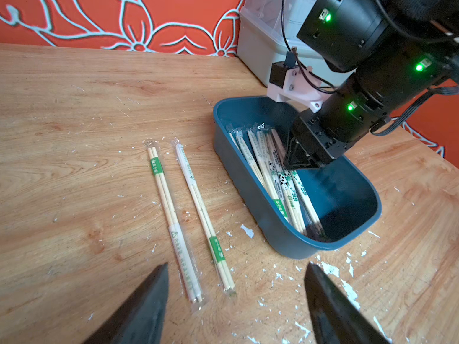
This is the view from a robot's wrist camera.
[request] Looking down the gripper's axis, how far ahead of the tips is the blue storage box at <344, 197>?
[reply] 18.3 centimetres
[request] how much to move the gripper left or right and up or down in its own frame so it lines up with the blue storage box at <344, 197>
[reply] right 16.8 centimetres / down 9.2 centimetres
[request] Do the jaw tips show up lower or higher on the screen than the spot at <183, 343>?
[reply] higher
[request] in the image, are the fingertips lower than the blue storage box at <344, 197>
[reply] yes
